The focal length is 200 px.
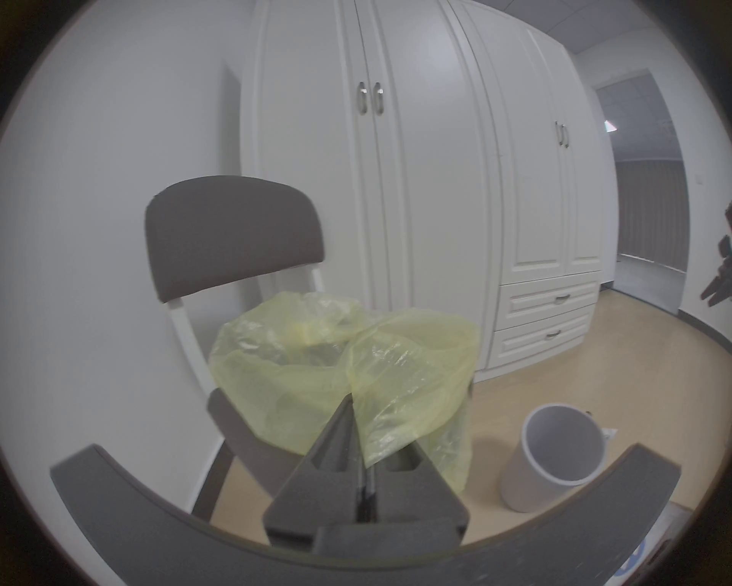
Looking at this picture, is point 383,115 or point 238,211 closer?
point 238,211

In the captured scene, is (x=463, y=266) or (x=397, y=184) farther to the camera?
(x=463, y=266)

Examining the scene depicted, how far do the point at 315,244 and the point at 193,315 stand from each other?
1.468 ft

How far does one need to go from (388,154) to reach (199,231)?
0.49 metres

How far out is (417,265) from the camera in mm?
581

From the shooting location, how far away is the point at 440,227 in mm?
550

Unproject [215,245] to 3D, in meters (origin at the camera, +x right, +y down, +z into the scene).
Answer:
(-0.257, -0.082, 0.284)

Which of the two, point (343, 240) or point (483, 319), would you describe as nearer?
point (343, 240)

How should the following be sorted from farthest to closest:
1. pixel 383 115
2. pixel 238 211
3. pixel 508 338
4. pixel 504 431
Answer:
pixel 508 338 > pixel 504 431 > pixel 383 115 > pixel 238 211

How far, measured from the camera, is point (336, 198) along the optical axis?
50.8cm

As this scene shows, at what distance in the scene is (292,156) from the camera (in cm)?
46.4

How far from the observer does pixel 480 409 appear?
62.6cm

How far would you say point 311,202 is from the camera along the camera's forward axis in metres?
0.48

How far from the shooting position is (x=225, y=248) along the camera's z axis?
0.30m

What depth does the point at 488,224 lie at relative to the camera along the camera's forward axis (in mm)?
553

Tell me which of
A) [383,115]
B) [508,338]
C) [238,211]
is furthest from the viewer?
[508,338]

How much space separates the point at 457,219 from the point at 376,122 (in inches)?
14.60

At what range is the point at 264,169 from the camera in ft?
1.53

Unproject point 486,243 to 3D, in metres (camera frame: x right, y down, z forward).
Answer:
(0.391, -0.162, 0.572)

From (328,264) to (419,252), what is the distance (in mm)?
268

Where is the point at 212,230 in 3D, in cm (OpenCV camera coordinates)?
(-26.3, -10.9, 27.7)

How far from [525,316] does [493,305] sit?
19.7 centimetres

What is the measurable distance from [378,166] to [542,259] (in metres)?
0.69
